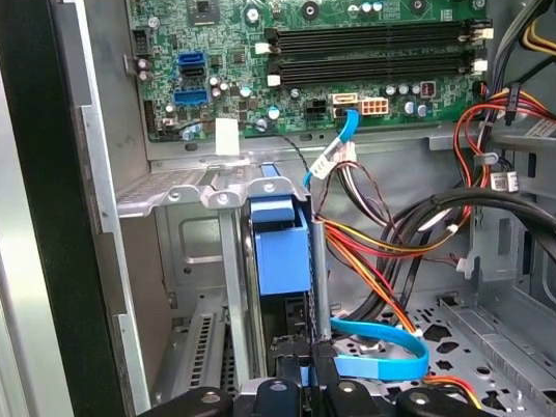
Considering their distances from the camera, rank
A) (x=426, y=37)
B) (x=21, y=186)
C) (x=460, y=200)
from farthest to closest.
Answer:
(x=21, y=186)
(x=426, y=37)
(x=460, y=200)

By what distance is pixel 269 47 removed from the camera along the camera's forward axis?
26.4cm

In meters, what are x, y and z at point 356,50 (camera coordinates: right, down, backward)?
(0.054, -0.109, -0.282)

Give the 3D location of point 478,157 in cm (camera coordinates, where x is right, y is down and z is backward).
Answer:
(14.0, -3.6, -28.5)

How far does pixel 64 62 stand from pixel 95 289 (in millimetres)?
77

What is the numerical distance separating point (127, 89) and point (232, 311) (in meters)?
0.167

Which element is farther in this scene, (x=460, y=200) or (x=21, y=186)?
(x=21, y=186)

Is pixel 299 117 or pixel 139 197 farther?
pixel 299 117

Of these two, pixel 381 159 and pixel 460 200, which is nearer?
pixel 460 200

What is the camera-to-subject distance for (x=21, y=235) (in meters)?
0.313

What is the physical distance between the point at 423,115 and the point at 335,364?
210mm

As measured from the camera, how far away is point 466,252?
340 mm

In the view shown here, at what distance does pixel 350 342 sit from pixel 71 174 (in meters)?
0.227

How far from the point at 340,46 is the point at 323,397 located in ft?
0.770

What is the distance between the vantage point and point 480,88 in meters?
0.288

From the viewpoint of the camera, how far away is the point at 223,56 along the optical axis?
280 millimetres

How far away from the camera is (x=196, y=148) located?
298mm

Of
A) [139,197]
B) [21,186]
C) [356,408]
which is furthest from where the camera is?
[21,186]

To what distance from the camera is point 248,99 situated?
286 millimetres

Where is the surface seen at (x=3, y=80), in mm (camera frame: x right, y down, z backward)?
(-87, -40, -128)

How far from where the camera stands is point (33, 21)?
0.125 metres

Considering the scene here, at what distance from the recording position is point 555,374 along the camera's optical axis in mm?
245
